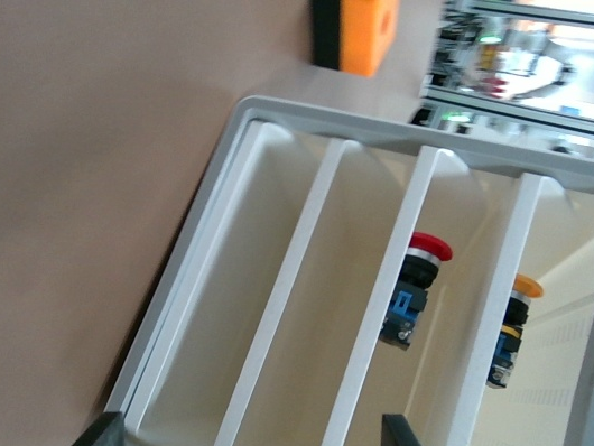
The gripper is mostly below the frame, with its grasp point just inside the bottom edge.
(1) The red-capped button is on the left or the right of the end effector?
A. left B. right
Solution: B
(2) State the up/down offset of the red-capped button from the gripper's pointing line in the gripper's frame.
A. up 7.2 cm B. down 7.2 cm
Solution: A
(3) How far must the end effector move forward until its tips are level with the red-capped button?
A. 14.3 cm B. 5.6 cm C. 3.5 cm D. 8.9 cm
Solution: A
